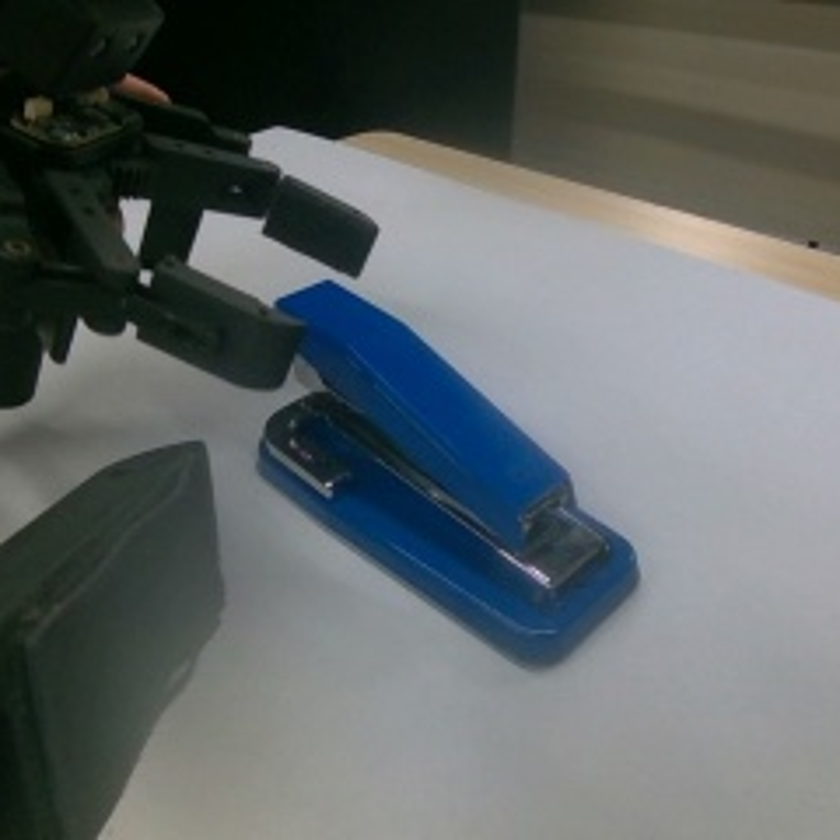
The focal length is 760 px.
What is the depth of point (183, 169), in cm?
25.2
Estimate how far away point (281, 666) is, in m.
0.201
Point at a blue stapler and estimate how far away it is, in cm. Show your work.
Pixel: (393, 453)
Edges: (368, 554), (488, 404)
Size in the image = √((488 − 368)² + (554 − 404)²) = 192 px
True size ≈ 5.8 cm
Distance = focal length × true size ÷ size in the image = 760 × 5.8 ÷ 192 = 23.0 cm
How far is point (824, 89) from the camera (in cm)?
129.8
